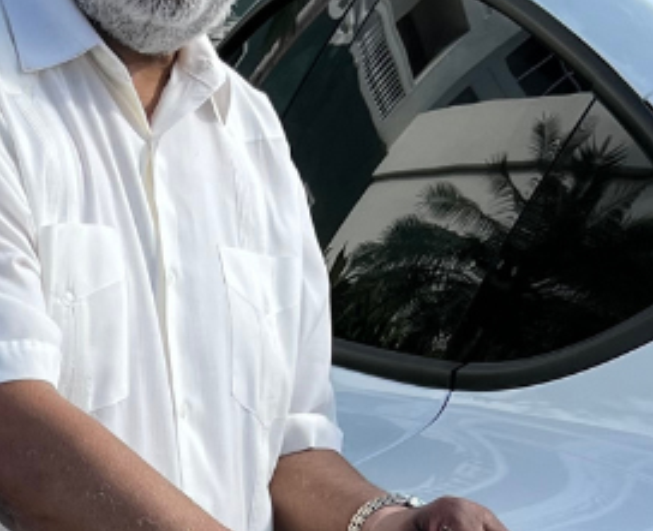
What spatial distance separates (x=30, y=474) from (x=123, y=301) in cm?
24

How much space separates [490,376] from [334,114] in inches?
31.7

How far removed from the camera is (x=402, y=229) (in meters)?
2.26

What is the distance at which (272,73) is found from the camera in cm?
300

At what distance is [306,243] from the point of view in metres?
2.02

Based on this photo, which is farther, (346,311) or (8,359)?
(346,311)

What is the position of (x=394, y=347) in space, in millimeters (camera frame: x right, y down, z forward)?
(77, 92, 2176)

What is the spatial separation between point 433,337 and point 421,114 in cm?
36

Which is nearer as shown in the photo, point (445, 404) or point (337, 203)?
point (445, 404)

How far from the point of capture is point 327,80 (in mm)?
2730

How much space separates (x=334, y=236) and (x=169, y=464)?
73cm

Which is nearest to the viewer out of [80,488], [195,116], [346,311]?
[80,488]

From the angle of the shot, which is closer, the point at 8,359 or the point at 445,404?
the point at 8,359

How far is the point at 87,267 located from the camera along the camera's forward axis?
1.72 metres

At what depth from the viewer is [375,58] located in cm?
256

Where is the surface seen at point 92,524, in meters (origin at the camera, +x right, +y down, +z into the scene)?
(-0.19, 0.21, 1.53)

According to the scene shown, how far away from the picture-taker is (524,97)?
2.10m

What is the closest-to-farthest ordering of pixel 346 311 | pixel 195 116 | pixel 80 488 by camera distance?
pixel 80 488
pixel 195 116
pixel 346 311

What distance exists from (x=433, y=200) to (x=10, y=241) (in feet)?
2.27

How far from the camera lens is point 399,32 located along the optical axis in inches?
98.8

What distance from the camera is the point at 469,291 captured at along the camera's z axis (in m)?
2.05

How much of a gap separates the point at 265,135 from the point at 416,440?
36 cm

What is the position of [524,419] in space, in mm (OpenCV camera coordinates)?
(185, 144, 1815)
